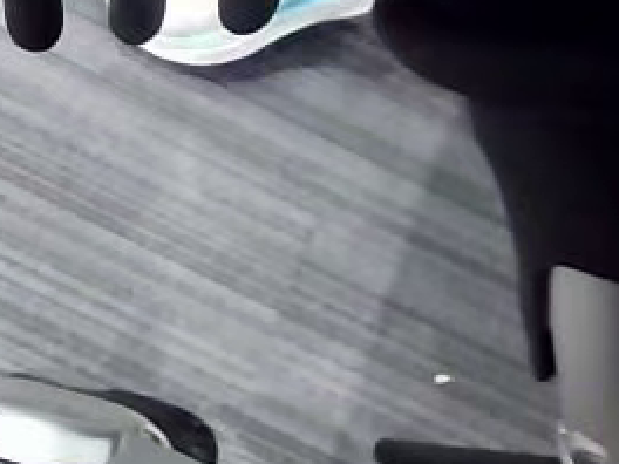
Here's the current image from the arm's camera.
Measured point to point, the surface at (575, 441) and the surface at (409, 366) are 64.6 centimeters apart.
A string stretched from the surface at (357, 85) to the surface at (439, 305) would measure 23.0 centimeters.
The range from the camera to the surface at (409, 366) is 72.4 centimeters.
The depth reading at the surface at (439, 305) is 74.1 centimeters.
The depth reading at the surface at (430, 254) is 74.1 centimeters.
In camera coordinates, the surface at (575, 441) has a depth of 8.9 centimeters.
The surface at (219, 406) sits 65.7 centimeters from the camera.
